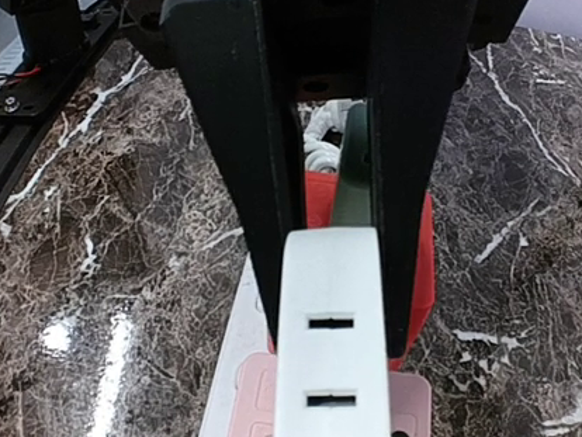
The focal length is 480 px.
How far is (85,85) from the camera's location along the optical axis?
39.8 centimetres

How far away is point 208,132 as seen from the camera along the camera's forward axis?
9.0cm

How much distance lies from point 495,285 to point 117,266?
226mm

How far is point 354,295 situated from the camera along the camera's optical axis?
75 mm

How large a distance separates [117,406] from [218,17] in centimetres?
20.0

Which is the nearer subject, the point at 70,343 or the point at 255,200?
the point at 255,200

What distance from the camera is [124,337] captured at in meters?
0.243

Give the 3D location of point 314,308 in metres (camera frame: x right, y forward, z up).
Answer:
(0.004, 0.074, -0.014)

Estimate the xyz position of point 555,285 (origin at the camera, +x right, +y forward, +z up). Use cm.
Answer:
(16.5, 26.7, -4.3)

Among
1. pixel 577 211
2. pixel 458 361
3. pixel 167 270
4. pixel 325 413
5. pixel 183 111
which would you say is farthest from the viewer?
pixel 183 111

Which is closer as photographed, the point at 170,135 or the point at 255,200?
the point at 255,200

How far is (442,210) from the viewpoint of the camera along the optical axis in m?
0.308

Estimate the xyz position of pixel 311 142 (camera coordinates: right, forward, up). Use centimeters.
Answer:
(1.3, 31.3, 5.0)

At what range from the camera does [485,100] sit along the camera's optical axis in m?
0.397

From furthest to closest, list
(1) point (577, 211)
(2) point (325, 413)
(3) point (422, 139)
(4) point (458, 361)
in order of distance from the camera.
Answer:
(1) point (577, 211) > (4) point (458, 361) > (3) point (422, 139) > (2) point (325, 413)

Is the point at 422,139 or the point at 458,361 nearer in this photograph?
the point at 422,139

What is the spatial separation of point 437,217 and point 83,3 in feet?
1.496

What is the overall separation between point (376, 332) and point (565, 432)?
21.0 cm

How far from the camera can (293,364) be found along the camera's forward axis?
0.068 metres

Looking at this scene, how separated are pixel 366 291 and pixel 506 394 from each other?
0.196m

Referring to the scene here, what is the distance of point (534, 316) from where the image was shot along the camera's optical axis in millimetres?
253

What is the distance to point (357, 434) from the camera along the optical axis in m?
0.060

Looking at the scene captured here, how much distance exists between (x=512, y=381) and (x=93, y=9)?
20.79 inches
